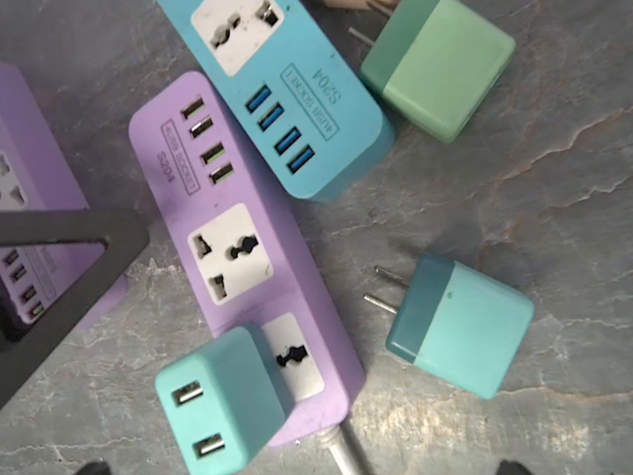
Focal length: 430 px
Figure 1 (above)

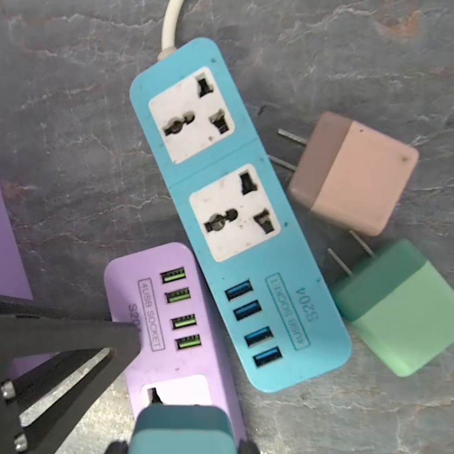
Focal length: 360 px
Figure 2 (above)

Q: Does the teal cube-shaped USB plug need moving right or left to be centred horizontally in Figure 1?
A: right
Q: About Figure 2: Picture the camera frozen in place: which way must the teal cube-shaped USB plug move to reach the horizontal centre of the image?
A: left
